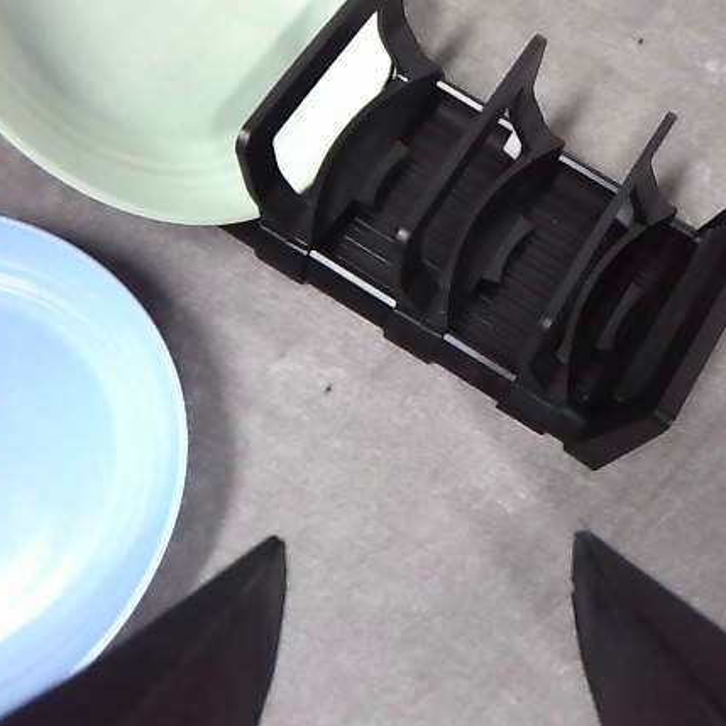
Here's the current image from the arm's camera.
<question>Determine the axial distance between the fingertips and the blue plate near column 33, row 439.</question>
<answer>0.162 m</answer>
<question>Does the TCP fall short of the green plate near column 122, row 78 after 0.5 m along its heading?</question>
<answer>No</answer>
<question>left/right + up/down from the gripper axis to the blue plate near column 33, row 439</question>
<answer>Left 0.152 m, down 0.057 m</answer>
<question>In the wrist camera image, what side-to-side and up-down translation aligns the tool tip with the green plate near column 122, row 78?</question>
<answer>Left 0.114 m, up 0.072 m</answer>
